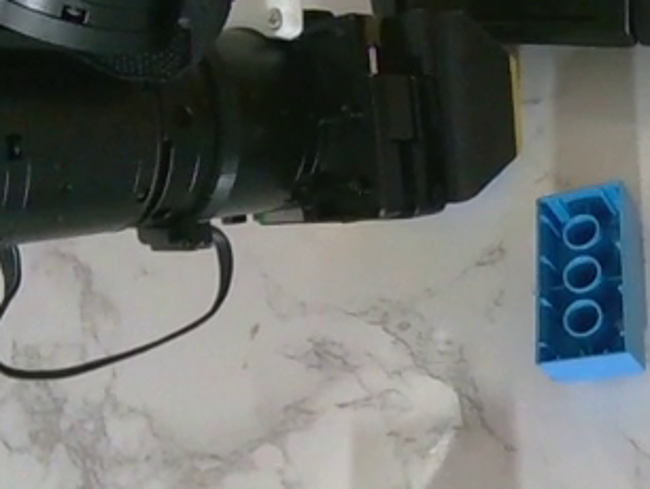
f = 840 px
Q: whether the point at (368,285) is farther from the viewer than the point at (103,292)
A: No
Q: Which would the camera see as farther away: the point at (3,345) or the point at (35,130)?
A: I'd go with the point at (3,345).
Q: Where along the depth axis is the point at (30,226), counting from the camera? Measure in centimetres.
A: Looks like 20.4 cm.
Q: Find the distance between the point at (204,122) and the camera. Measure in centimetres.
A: I'd estimate 23.0 cm.
